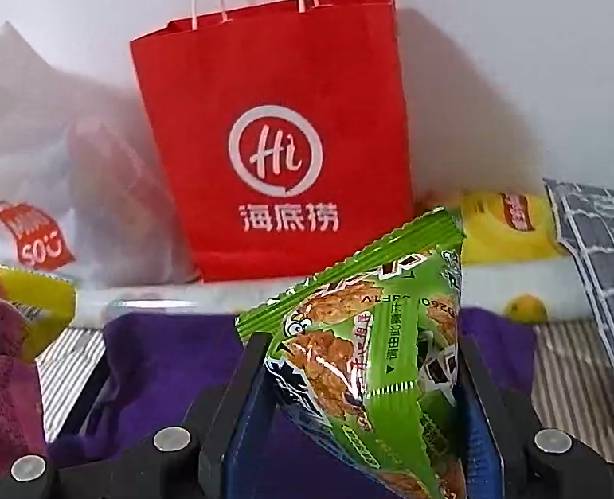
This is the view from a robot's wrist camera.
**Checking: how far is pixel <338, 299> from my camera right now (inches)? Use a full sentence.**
Pixel <338, 299> sits 4.2 in from the camera.

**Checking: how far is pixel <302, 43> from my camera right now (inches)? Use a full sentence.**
Pixel <302, 43> sits 13.7 in from the camera.

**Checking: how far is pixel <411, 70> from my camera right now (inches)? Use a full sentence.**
Pixel <411, 70> sits 18.2 in from the camera.

